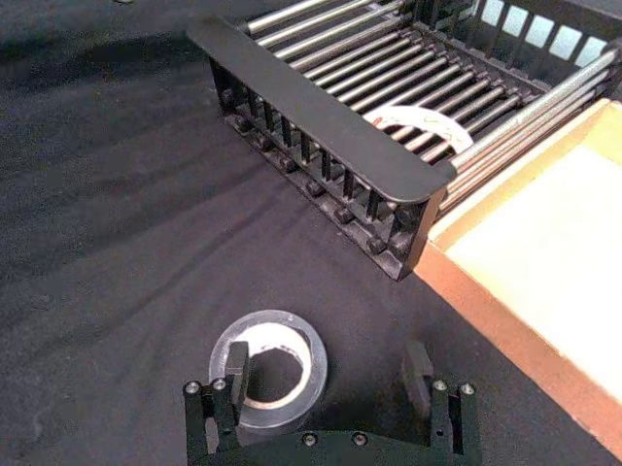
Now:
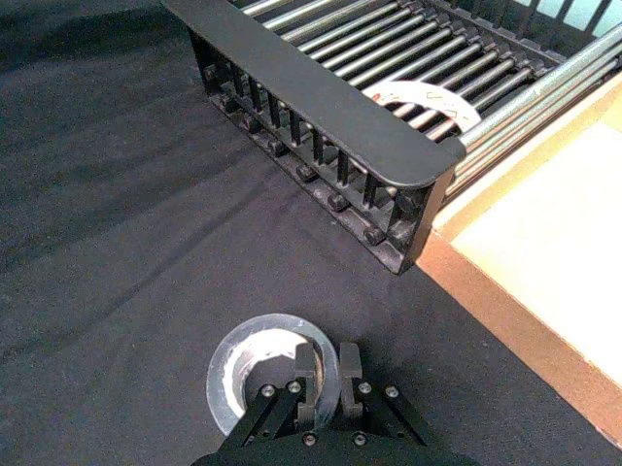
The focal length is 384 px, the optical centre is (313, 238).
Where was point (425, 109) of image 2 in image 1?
[422, 131]
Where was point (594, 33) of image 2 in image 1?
[576, 63]
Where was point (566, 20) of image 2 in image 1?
[551, 51]
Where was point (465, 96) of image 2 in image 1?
[458, 120]
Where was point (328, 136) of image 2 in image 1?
[334, 155]
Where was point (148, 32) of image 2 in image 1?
[167, 56]
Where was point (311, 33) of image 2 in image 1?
[317, 61]
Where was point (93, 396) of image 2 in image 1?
[123, 385]
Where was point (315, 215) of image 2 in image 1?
[322, 226]
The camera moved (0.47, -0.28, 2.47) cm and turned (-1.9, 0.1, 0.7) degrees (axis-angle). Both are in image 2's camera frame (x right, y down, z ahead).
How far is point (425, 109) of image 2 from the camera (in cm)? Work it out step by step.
Match in image 1: (422, 131)
Lens distortion: small
Corrected for the turn = (422, 131) rotated by (1.9, -0.1, -0.7) degrees = (421, 116)
Shift in y = 116 - 109 = 7 px, too small to triangulate
Depth by eye ≈ 28.3 cm
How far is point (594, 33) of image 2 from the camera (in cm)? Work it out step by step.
Match in image 1: (576, 63)
Lens distortion: small
Corrected for the turn = (576, 63) rotated by (1.9, -0.1, -0.7) degrees = (577, 44)
Shift in x = 577 - 594 = -17 px
Pixels from centre = 577 - 313 = 264 px
Depth = (focal length * move right - pixels from centre * move ahead) / shift = (384 * 0.47 - 264 * 2.47) / (-17) = (180.48 - 652.08) / (-17) = -471.6 / (-17) = 27.7 cm
